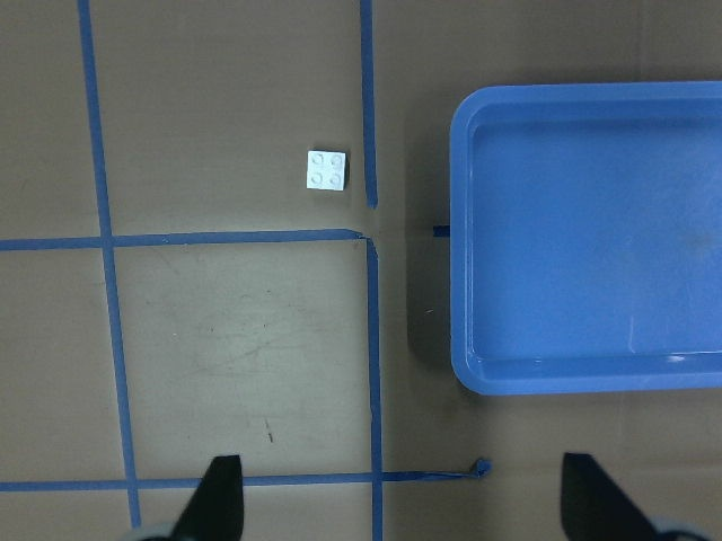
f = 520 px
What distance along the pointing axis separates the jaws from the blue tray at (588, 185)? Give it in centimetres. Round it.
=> 32 cm from the fingertips.
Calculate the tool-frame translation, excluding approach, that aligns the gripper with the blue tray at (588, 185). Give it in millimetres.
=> The gripper should go 187 mm to the right and 100 mm up.
